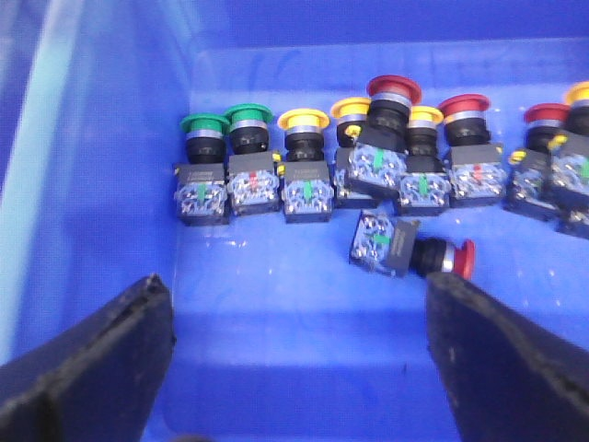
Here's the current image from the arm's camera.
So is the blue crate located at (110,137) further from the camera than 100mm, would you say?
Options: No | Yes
Yes
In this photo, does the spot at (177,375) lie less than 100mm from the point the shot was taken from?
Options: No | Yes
No
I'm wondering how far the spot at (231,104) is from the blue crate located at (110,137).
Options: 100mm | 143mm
143mm
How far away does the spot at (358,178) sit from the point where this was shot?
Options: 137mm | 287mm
287mm
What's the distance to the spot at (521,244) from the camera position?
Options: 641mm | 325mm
325mm
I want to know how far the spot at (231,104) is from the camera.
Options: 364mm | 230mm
364mm
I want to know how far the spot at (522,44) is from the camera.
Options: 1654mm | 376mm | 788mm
376mm
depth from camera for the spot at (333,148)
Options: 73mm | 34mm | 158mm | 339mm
339mm
